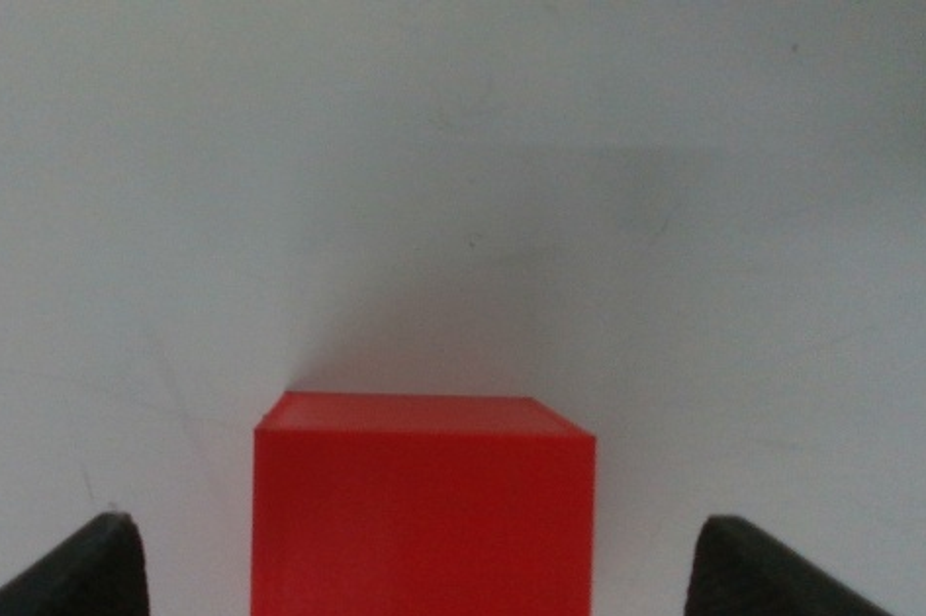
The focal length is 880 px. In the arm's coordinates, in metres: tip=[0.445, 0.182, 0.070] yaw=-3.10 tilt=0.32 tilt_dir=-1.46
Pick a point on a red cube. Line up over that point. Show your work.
Red cube: pixel (425, 489)
Going straight down, the gripper lands at: (413, 559)
Offset right in the picture ~ 0.002 m
Offset up in the picture ~ 0.011 m
Picture right, in the arm's axes = (cos(yaw), sin(yaw)) = (cos(-3.10), sin(-3.10)) = (-0.999, -0.042)
Picture up, in the arm's axes = (-sin(yaw), cos(yaw)) = (0.042, -0.999)
Move = offset right * picture right + offset up * picture up = 0.002 * (-0.999, -0.042) + 0.011 * (0.042, -0.999) = (-0.002, -0.011) m
New position = tip + move = (0.445, 0.182) + (-0.002, -0.011) = (0.443, 0.171) m
Length of the move = sqrt((-0.002)**2 + (-0.011)**2) = 0.011 m
Lined up before moving (within 0.02 m)? 0.011 < 0.02, so yes
